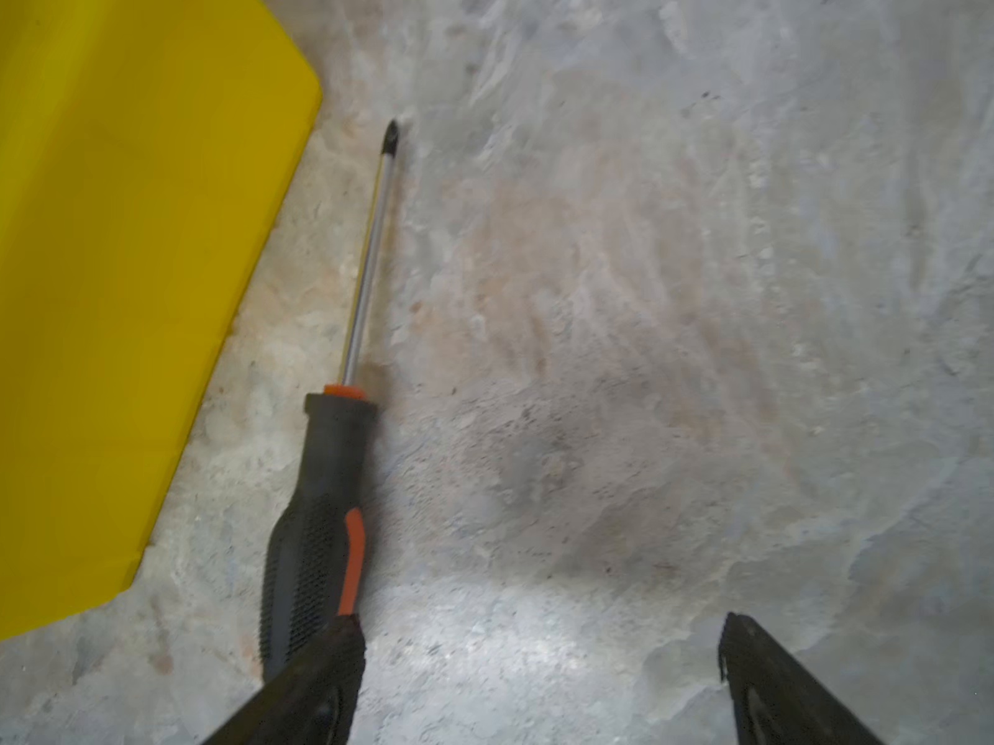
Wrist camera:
Is the screwdriver handle still farther away than 60 mm along the line the tool tip is pointing? Reply YES or NO.
NO

how much do we shift the wrist sideways to center the fingers on the screwdriver handle
[millimetres]
Left: 73 mm

